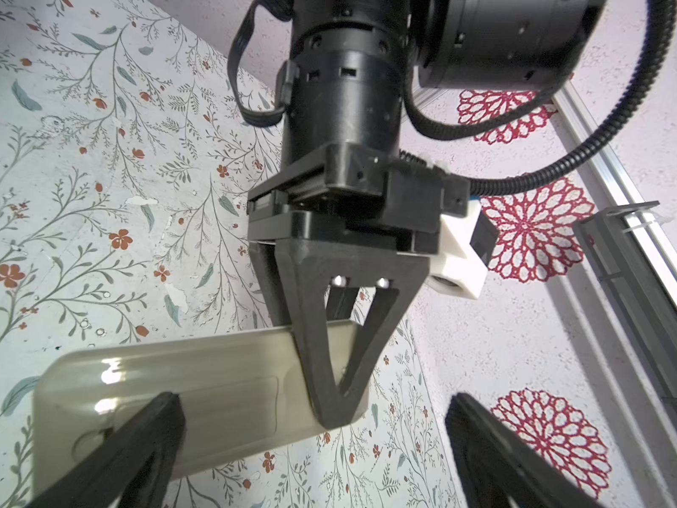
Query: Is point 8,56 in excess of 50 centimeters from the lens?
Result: No
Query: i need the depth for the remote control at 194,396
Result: Maybe 9.9 centimeters.
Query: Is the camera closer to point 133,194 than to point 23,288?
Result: No
